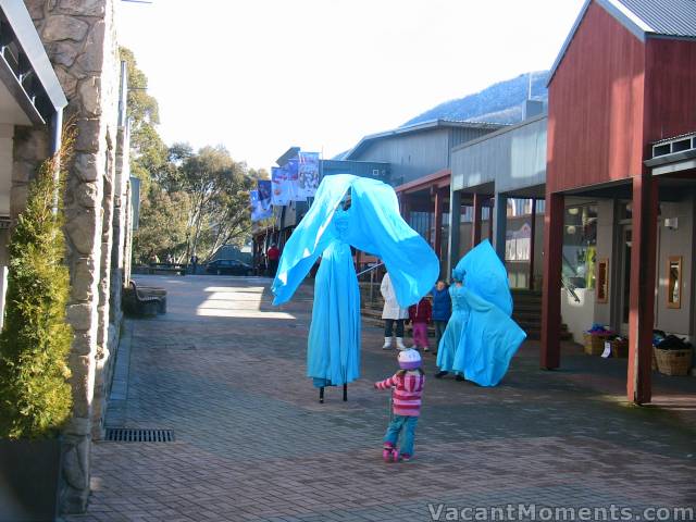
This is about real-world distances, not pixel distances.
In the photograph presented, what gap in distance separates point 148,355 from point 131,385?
2.81 meters

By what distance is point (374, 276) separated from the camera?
2986 cm

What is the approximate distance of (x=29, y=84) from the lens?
5305mm

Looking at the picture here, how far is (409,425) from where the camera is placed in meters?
7.75

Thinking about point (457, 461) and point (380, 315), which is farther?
point (380, 315)

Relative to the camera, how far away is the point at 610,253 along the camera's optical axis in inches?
712

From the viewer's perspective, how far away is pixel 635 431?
9.66 meters

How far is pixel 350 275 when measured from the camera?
10727 mm

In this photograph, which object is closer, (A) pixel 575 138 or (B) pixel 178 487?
(B) pixel 178 487

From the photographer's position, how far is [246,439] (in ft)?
27.8

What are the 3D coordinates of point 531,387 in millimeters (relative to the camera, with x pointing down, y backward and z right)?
(1920, -12711, 2777)

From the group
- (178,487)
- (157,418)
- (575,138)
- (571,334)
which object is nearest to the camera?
(178,487)

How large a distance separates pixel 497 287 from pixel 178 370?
5.06 metres

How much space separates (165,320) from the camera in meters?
19.4

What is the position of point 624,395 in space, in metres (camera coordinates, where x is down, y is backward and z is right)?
(1.96, -12.27, 4.05)

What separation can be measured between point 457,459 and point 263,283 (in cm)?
2772

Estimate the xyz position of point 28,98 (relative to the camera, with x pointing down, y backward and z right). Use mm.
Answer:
(-991, -5113, -1946)

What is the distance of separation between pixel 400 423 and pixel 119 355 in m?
6.87

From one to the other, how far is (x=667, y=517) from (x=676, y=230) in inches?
413

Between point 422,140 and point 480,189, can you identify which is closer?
point 480,189

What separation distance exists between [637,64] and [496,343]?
177 inches

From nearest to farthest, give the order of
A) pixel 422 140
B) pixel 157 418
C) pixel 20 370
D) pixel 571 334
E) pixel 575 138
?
pixel 20 370
pixel 157 418
pixel 575 138
pixel 571 334
pixel 422 140

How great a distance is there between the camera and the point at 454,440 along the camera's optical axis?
28.7 feet
